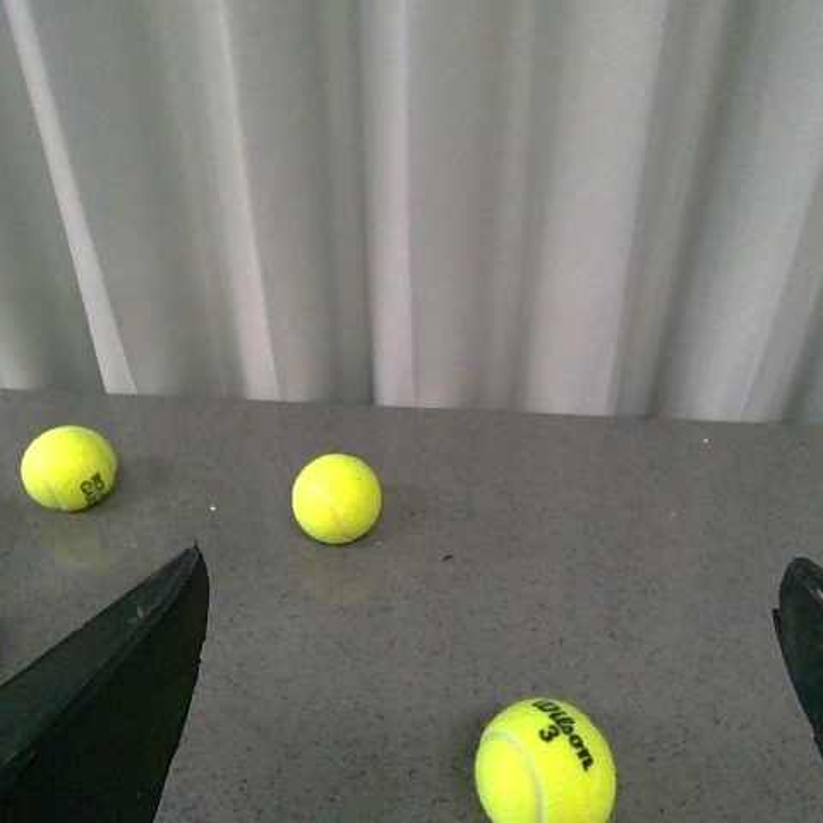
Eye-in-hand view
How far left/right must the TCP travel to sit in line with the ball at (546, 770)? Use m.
right: 0.046 meters

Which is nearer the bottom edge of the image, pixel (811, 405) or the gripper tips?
the gripper tips

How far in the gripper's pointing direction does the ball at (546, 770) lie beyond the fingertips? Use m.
0.109 meters

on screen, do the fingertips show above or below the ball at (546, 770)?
above

